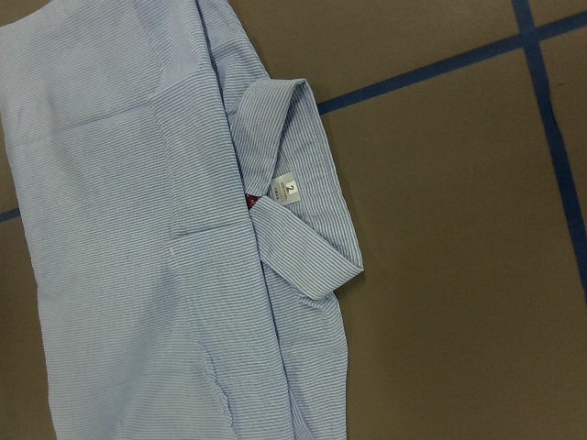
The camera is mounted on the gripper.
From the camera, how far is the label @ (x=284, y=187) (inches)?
13.6
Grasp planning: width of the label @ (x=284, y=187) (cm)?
2.3
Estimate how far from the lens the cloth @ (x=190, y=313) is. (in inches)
14.8
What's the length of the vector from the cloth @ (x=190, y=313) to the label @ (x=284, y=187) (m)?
0.141
